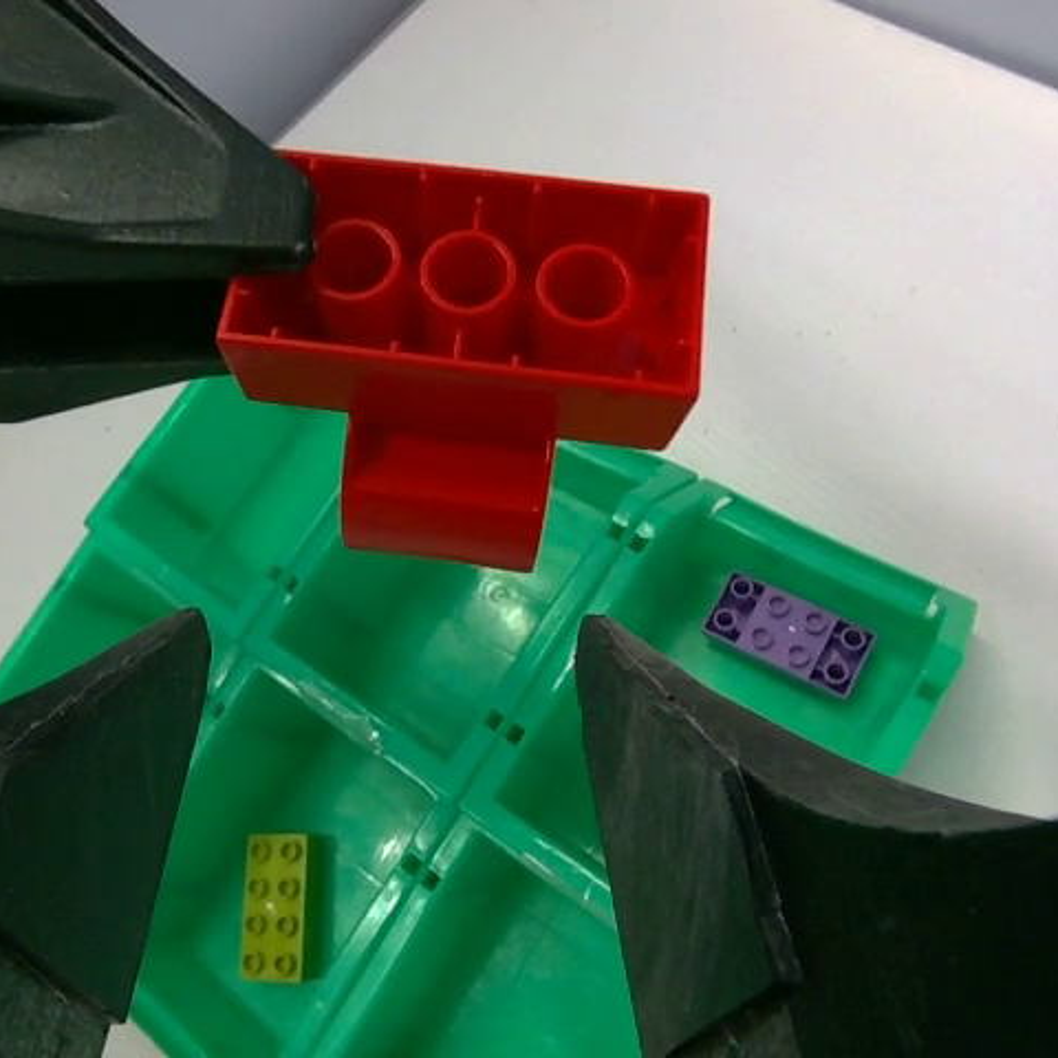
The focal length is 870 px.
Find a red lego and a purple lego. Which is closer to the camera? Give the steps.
Red lego: pixel (486, 318), depth ≈ 11.6 cm
Purple lego: pixel (776, 627), depth ≈ 36.8 cm
Depths: 11.6 < 36.8
Closer to the camera: red lego
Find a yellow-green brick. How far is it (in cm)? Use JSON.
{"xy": [276, 858], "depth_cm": 40.8}
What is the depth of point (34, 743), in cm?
8.8
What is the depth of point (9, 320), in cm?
14.7
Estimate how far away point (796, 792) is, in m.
0.07
